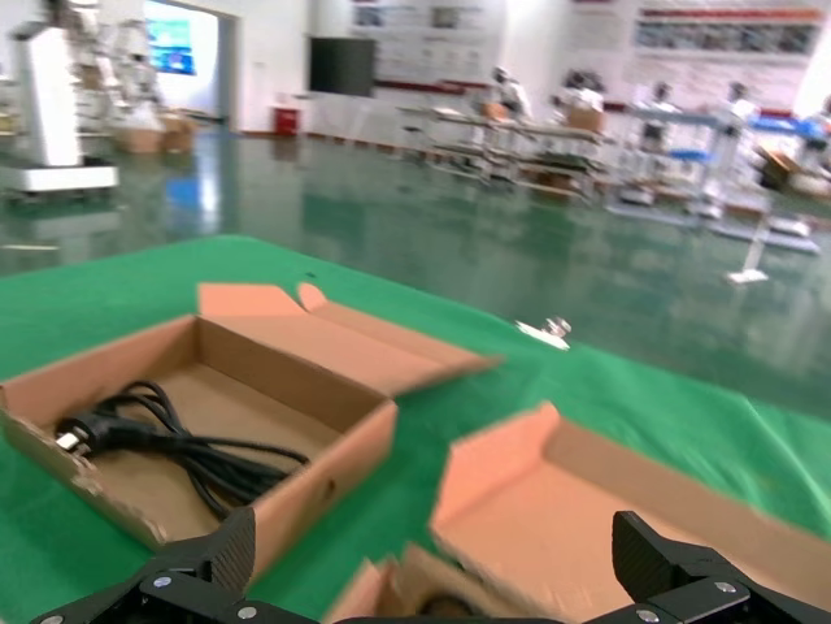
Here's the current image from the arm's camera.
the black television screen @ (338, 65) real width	70.9 cm.
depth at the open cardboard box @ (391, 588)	28.7 cm.
